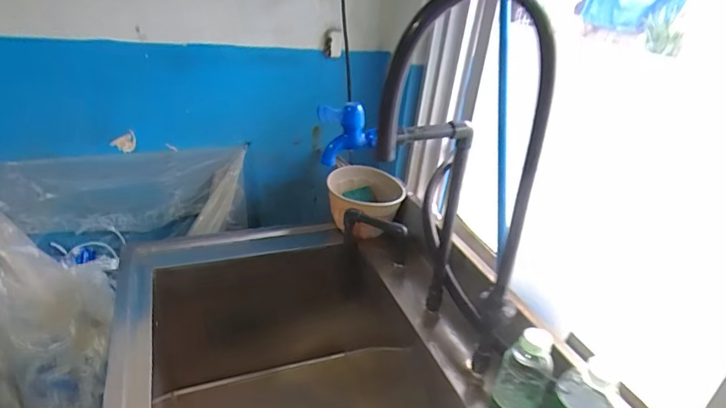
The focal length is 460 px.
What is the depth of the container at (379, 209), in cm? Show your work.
Edges: (328, 194), (406, 194)
Real size ≈ 18.6 cm
Apparent size = 406 − 328 = 78 px
Depth = focal length × real size ÷ apparent size = 460 × 18.6 ÷ 78 = 109.7 cm
